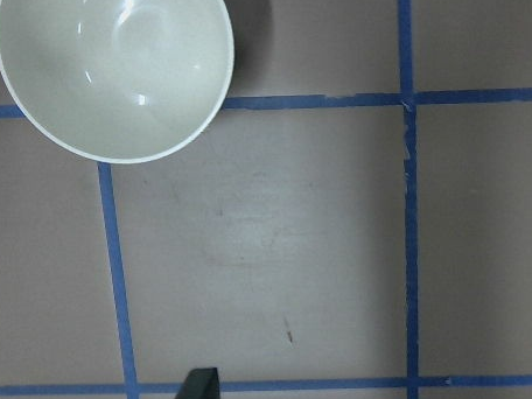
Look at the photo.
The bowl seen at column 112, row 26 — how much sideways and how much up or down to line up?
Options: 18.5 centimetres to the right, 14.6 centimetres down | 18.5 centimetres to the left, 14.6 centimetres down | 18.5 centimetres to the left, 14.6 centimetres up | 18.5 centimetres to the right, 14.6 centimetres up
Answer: 18.5 centimetres to the left, 14.6 centimetres up
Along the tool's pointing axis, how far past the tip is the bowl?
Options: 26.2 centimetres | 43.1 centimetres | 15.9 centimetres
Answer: 26.2 centimetres
